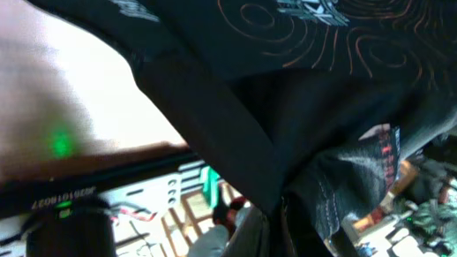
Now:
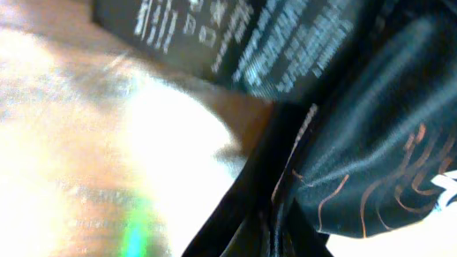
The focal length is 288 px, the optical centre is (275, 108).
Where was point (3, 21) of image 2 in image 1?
out of view
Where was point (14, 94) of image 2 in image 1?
out of view
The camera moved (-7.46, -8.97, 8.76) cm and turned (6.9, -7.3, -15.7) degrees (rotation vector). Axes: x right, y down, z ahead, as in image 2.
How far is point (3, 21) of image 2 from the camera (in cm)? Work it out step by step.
Same point in image 1: out of view, so can't triangulate
Estimated depth ≈ 5.4 cm
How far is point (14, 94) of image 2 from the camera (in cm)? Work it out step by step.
Same point in image 1: out of view, so can't triangulate
Estimated depth ≈ 6.5 cm
